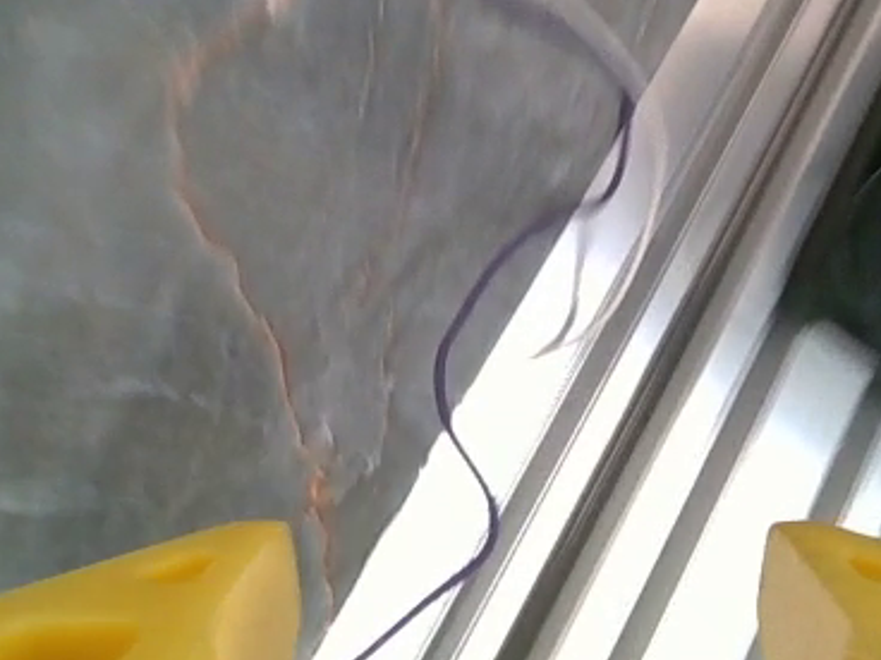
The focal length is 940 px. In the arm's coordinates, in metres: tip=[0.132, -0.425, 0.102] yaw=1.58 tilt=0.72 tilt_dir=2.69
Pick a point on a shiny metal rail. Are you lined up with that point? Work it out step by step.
Shiny metal rail: at (767, 242)
Where the gripper would land, going straight down: (361, 485)
Gap right in the image ~ 0.090 m
Gap up in the image ~ 0.050 m
Image right, in the arm's axes = (cos(yaw), sin(yaw)) = (cos(1.58), sin(1.58)) = (-0.009, 1.000)
Image up, in the arm's axes = (-sin(yaw), cos(yaw)) = (-1.000, -0.009)
Move = gap right * image right + gap up * image up = 0.090 * (-0.009, 1.000) + 0.050 * (-1.000, -0.009) = (-0.051, 0.090) m
New position = tip + move = (0.132, -0.425) + (-0.051, 0.090) = (0.081, -0.335) m
Length of the move = sqrt((-0.051)**2 + 0.090**2) = 0.103 m
Lined up (within 0.02 m)? 0.103 >= 0.02, so no
